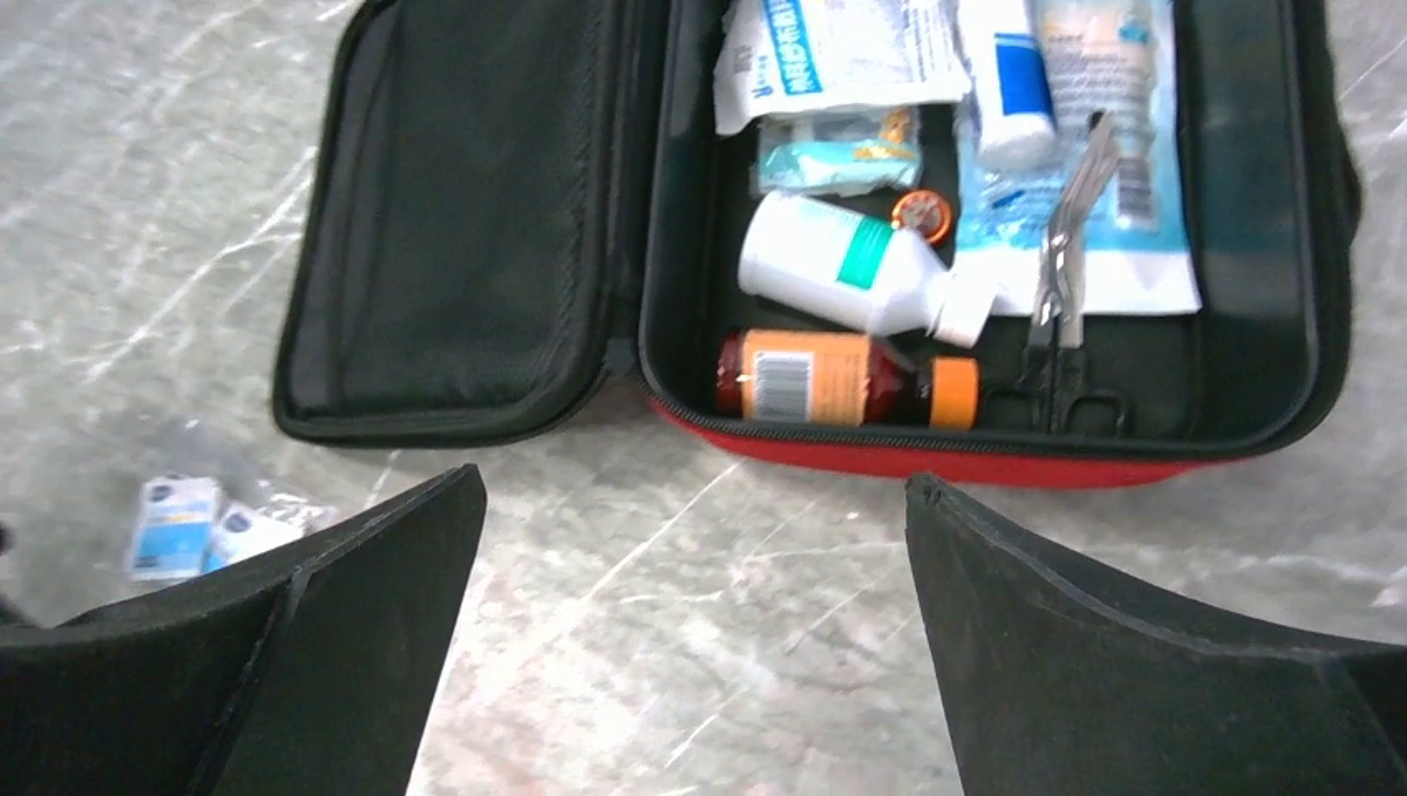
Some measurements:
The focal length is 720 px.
Prompt: Which one's further back, the brown bottle at pixel (x=798, y=377) or the white gauze packet at pixel (x=818, y=53)?
Response: The more distant is the white gauze packet.

Prompt: How wide does the hand have to open to take the white bottle at pixel (x=851, y=269)?
Response: Maybe 1.7 inches.

Prompt: So how long's the white bottle at pixel (x=851, y=269)?
Response: Roughly 4.0 inches at its longest.

Prompt: how far is it the white gauze packet at pixel (x=818, y=53) to the brown bottle at pixel (x=798, y=377)
Response: About 6.0 inches, straight-line.

